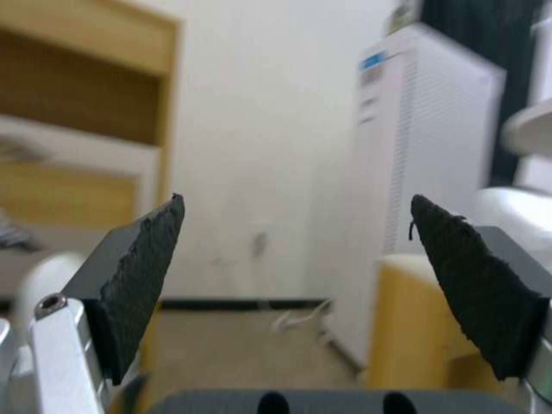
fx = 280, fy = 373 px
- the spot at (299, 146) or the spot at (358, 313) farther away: The spot at (299, 146).
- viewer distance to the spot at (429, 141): 108 cm.
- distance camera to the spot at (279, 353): 120 cm.
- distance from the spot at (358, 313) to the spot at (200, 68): 111 cm.
